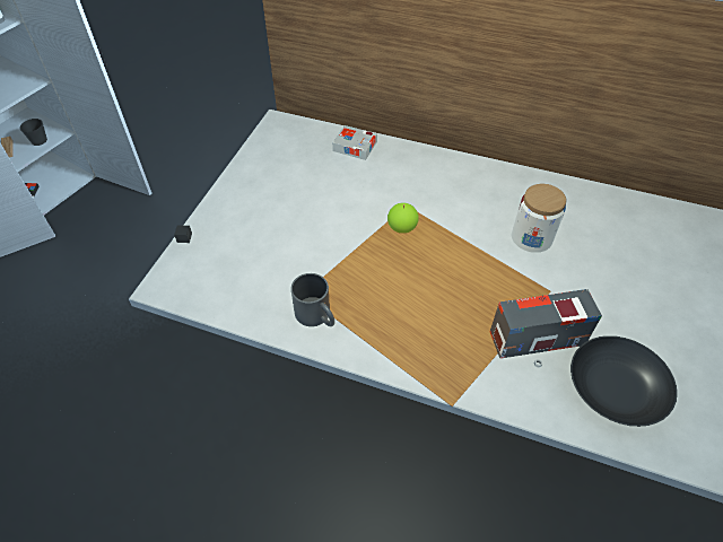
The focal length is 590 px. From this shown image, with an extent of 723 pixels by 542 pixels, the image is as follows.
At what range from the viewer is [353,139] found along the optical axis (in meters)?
1.465

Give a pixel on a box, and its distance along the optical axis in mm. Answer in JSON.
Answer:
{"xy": [355, 142], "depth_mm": 1457}

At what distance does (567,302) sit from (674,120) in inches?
21.16

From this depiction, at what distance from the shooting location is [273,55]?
1.526m

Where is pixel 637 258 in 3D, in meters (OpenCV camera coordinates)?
(0.577, -0.027, 1.267)

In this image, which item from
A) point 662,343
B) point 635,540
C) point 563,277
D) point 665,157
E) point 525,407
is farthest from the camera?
point 635,540

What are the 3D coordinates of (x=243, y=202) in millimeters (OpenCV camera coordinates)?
(-275, -159, 1367)

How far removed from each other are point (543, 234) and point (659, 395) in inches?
14.48

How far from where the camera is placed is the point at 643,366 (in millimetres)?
1092

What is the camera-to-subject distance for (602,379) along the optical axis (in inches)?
42.67

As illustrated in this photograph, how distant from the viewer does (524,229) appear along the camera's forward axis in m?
1.234

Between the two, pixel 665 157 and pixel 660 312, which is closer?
pixel 660 312

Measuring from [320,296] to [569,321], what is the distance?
0.466 meters

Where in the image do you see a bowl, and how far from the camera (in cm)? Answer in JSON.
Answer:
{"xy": [624, 381], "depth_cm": 108.3}

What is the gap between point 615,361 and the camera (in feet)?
3.627

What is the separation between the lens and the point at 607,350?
1.109 meters

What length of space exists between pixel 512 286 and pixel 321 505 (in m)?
0.898

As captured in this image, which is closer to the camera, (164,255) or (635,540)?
(164,255)

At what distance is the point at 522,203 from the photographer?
1.215m

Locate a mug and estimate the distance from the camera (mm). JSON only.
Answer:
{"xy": [312, 291], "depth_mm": 1178}
